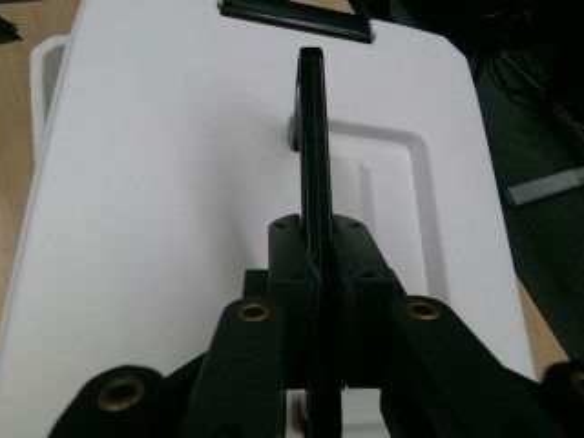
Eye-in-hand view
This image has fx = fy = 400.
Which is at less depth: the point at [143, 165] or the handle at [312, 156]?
the handle at [312, 156]

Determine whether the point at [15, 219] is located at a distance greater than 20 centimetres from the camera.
yes

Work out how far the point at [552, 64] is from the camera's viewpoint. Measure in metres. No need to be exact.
about 1.59 metres

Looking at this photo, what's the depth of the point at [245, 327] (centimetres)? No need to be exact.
about 7 centimetres

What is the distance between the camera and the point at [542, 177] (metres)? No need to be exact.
about 1.43 metres

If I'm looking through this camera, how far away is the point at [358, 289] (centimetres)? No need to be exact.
about 7 centimetres

